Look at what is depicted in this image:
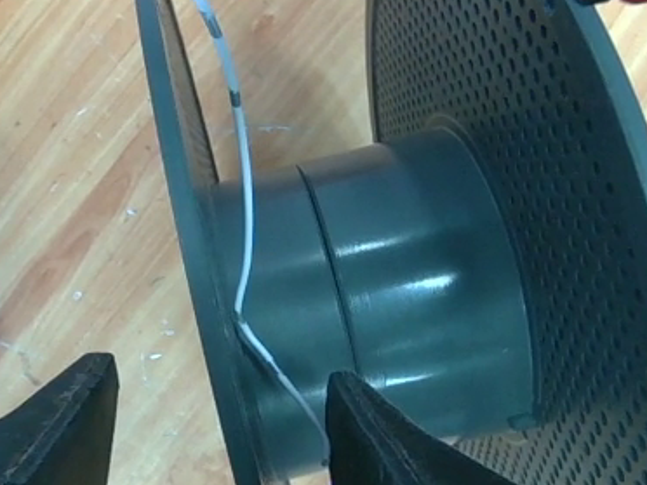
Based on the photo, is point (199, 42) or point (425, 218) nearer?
point (425, 218)

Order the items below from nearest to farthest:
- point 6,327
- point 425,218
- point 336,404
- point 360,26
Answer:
1. point 336,404
2. point 425,218
3. point 6,327
4. point 360,26

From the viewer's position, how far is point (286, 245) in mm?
165

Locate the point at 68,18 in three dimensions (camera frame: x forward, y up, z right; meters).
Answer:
(0.304, 0.093, -0.105)

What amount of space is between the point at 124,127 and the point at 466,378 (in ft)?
0.619

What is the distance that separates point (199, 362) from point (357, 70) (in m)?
0.134

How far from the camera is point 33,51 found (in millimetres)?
302

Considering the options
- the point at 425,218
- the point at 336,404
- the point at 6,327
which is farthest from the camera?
the point at 6,327

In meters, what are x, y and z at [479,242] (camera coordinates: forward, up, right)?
(0.170, 0.000, 0.033)

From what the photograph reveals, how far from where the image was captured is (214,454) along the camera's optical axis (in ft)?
0.967

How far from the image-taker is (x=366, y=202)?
0.563ft

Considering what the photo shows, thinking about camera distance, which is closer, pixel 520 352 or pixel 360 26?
pixel 520 352

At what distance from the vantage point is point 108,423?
5.45 inches

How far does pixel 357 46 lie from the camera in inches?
12.30

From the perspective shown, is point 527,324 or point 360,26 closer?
point 527,324

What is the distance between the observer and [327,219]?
168mm

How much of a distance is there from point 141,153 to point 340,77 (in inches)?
3.38

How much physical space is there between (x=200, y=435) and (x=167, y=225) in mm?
86

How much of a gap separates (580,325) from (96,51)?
23.0cm

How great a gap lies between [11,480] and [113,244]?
22.5 centimetres

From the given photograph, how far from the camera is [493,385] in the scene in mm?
175

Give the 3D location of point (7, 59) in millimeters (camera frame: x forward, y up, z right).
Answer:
(300, 76, -131)

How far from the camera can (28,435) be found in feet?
0.317
